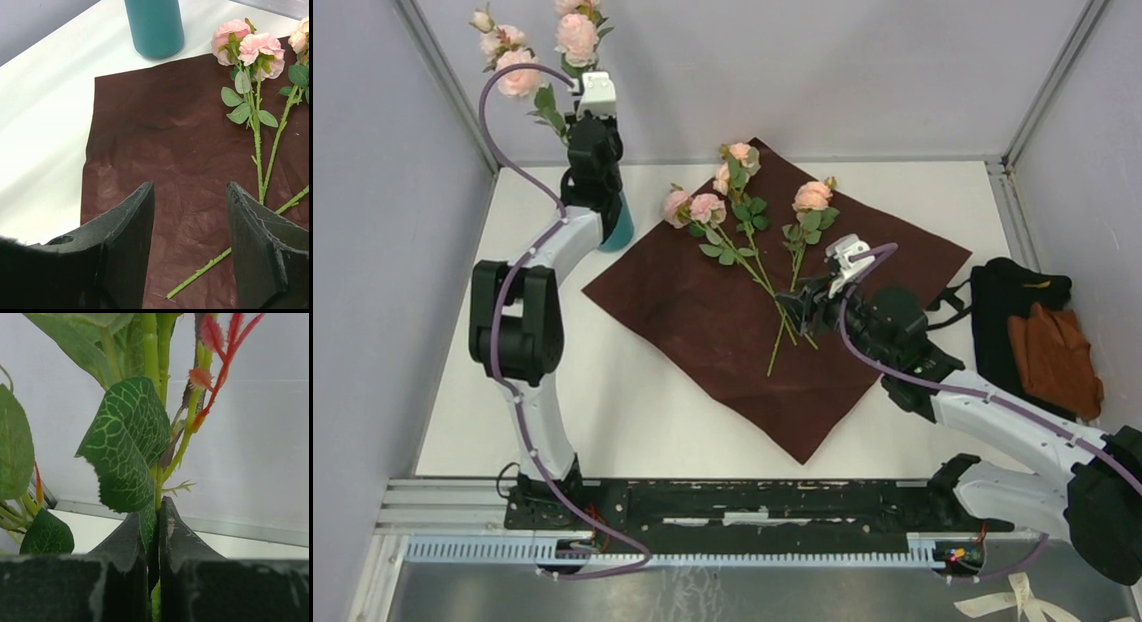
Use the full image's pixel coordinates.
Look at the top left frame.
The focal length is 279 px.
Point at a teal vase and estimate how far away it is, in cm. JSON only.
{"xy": [154, 26], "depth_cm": 46.2}
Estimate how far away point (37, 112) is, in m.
0.503
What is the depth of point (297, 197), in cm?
33.5
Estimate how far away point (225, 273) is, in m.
0.309
